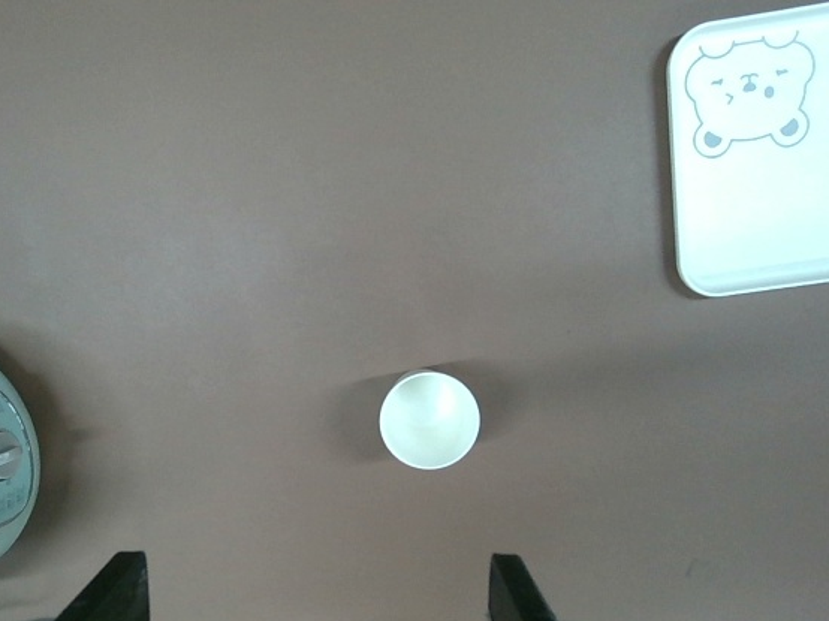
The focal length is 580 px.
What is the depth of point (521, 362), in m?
0.522
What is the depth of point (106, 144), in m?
0.507
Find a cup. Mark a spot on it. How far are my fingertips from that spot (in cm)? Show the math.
Where the fingertips would meet: at (318, 584), depth ≈ 16.4 cm
Cup: at (428, 412), depth ≈ 52.3 cm
Ahead = object depth - fingertip depth = 52.3 - 16.4 = 35.9 cm
Right of the fingertips ≈ 7.7 cm
Down from the fingertips ≈ -2.0 cm
Distance = sqrt(ahead^2 + right^2 + down^2) = sqrt(35.9^2 + 7.7^2 + (-2.0)^2) = 36.8 cm
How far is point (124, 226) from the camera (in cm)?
51.8
